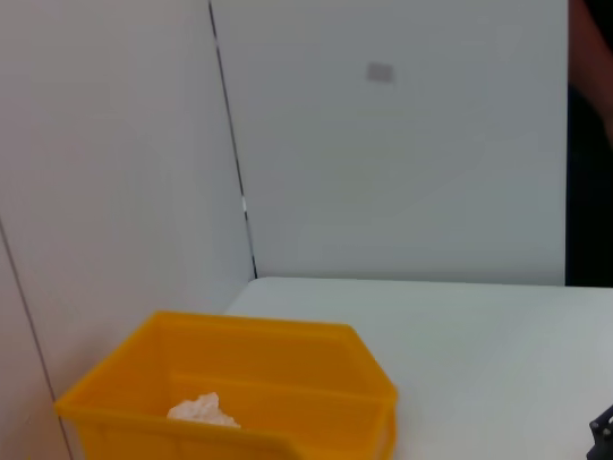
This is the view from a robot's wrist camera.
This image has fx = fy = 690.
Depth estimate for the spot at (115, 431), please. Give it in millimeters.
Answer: It's about 493 millimeters away.
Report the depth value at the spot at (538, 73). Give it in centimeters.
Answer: It's about 75.1 centimeters away.
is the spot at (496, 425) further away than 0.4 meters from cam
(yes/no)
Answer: Yes.
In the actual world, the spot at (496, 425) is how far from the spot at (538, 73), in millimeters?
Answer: Close to 382 millimeters.
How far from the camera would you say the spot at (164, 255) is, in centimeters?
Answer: Somewhere near 73.0 centimeters.
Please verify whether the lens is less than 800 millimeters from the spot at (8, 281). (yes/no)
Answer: Yes.
